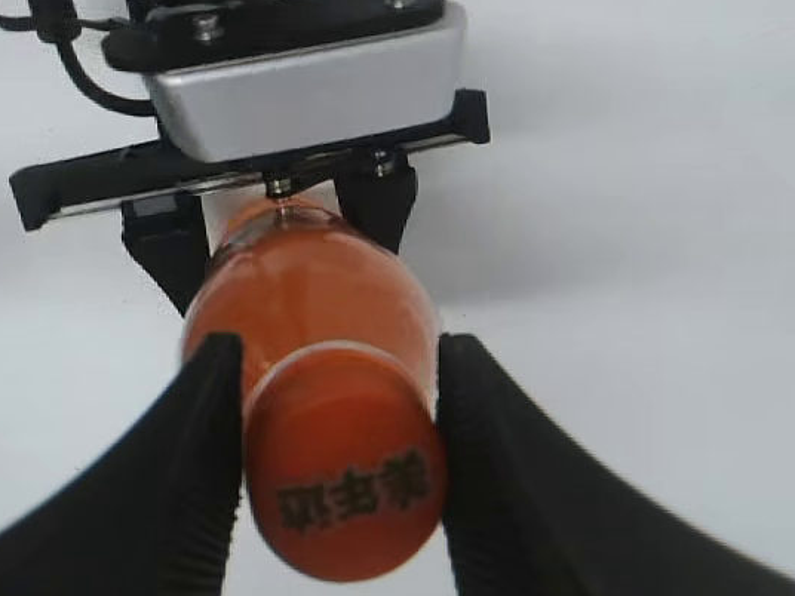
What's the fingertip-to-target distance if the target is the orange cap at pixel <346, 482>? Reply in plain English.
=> It measures 2.0 centimeters.
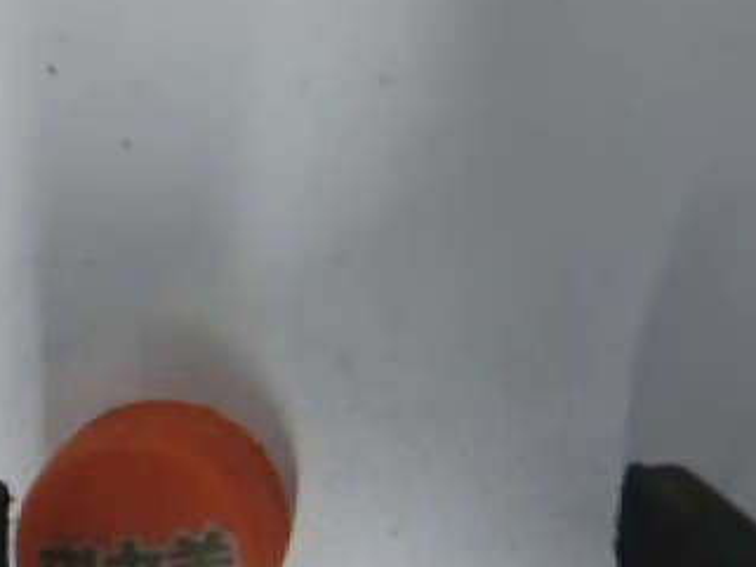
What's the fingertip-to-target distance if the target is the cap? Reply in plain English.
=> It measures 1.7 centimeters.
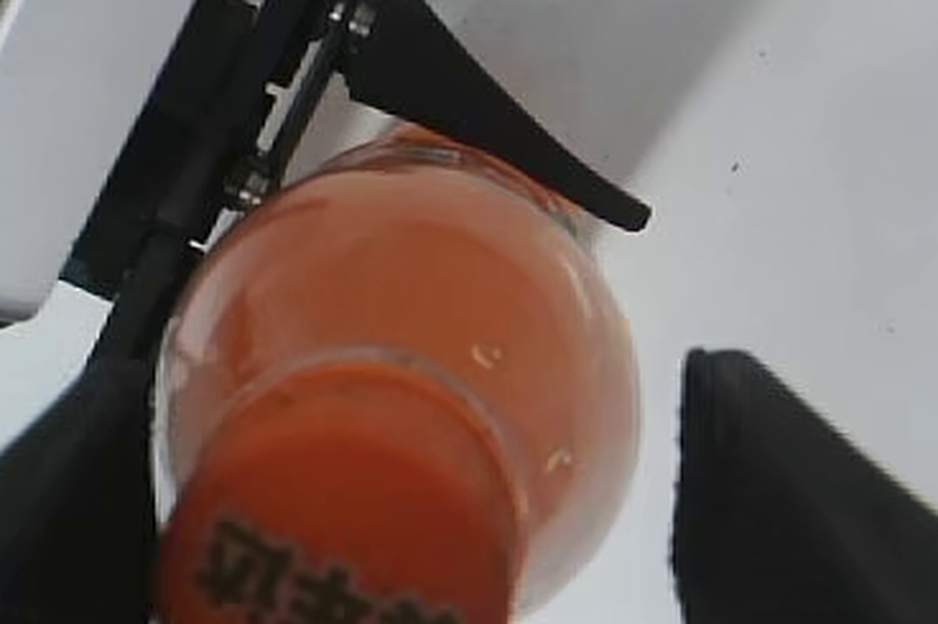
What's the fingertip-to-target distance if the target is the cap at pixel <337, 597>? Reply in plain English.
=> It measures 2.2 centimeters.
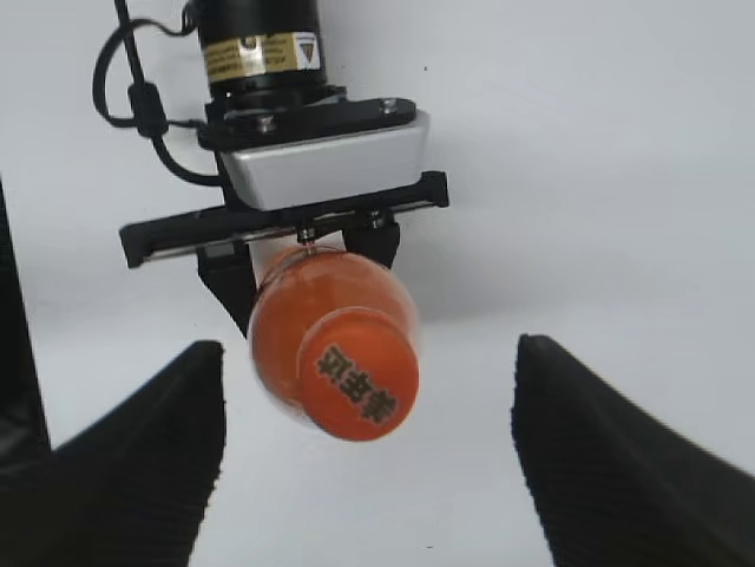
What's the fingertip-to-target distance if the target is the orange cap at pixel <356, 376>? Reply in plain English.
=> It measures 2.5 centimeters.
